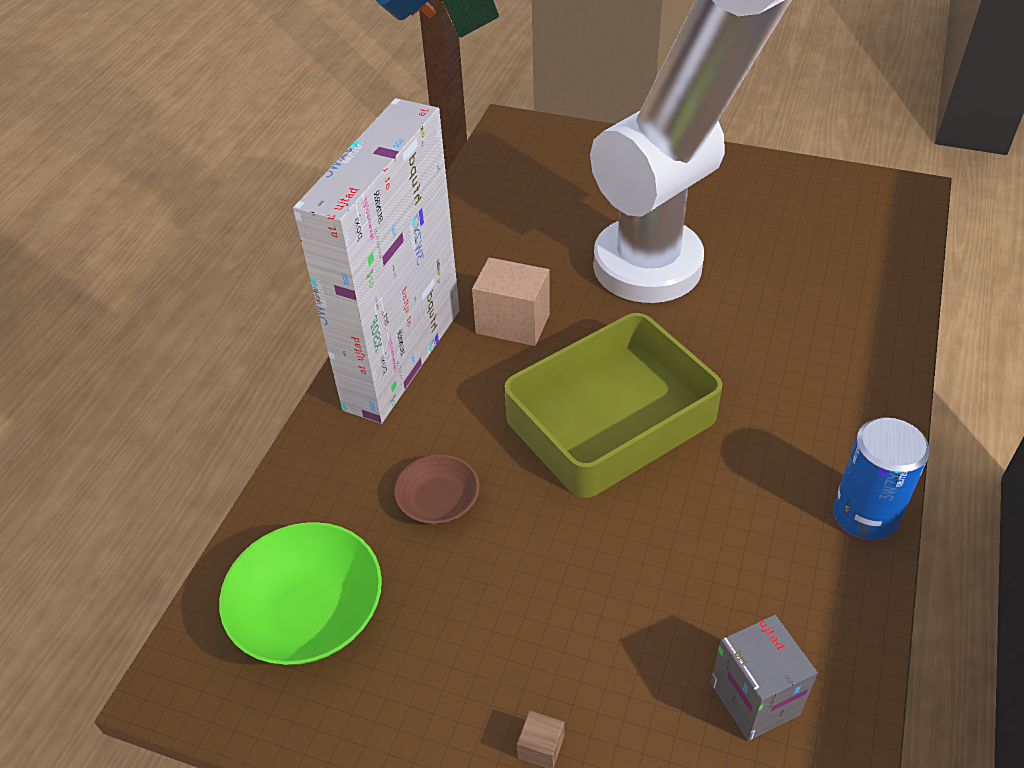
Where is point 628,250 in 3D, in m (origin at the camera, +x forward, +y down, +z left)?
(1.249, -0.167, -0.145)

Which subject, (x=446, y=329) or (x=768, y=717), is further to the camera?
(x=446, y=329)

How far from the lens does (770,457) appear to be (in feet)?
3.578

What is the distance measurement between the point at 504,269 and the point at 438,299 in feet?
0.286

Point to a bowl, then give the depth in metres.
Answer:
(300, 593), 0.992 metres

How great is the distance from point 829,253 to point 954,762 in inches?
30.71

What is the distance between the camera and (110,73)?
9.442 ft

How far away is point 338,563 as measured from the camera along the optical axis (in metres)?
1.004

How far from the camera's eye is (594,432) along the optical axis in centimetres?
111.9

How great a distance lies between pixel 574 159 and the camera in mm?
1474

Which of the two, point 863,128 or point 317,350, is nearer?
point 317,350

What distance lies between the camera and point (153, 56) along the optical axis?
2.935m

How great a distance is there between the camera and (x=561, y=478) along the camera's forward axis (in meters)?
1.072

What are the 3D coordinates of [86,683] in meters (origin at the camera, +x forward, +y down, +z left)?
(1.603, 0.480, 0.681)

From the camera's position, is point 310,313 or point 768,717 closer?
point 768,717

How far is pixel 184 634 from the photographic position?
38.19 inches

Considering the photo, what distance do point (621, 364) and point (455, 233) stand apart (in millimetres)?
330

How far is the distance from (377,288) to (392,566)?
11.22 inches

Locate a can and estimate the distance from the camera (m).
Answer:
[880, 478], 0.940 m
